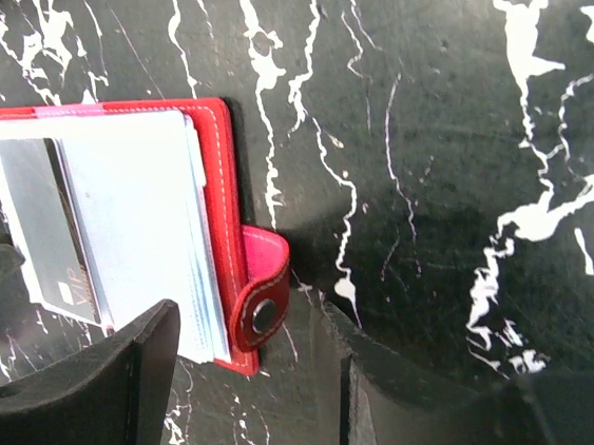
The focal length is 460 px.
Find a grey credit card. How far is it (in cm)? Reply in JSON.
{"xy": [37, 179], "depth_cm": 20.0}
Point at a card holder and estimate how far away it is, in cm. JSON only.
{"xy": [251, 251], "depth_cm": 15.7}
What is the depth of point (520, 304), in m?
0.115
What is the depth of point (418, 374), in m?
0.083
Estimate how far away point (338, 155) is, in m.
0.128
